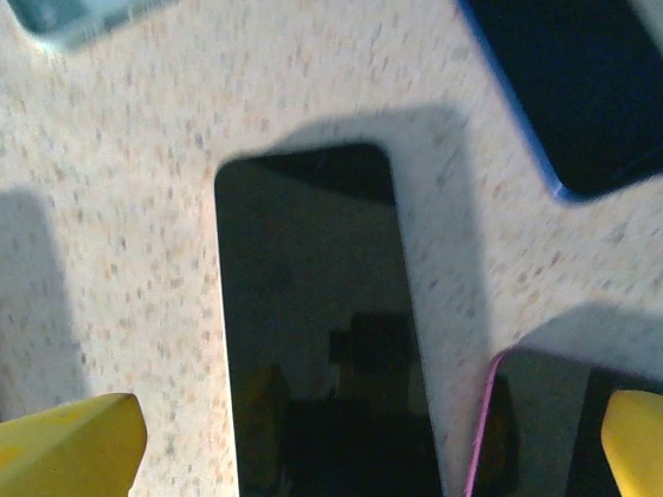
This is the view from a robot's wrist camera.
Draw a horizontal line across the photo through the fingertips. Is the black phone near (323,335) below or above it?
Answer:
In the photo, the black phone near (323,335) is above the fingertips.
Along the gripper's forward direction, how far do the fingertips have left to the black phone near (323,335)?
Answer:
7.2 cm from the fingertips.
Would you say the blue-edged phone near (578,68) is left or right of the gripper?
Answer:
It's right for the blue-edged phone near (578,68).
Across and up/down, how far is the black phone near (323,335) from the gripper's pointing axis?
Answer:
Move 1.8 cm left and 3.5 cm down.
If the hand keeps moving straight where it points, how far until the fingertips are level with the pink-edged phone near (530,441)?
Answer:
About 4.4 cm along the axis.
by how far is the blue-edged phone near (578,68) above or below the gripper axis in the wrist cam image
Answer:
Roughly 5.3 cm up.
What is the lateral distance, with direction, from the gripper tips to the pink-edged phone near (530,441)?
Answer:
5.5 cm right, more or less.
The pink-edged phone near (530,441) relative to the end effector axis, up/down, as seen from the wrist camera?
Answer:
It's 5.8 cm down.
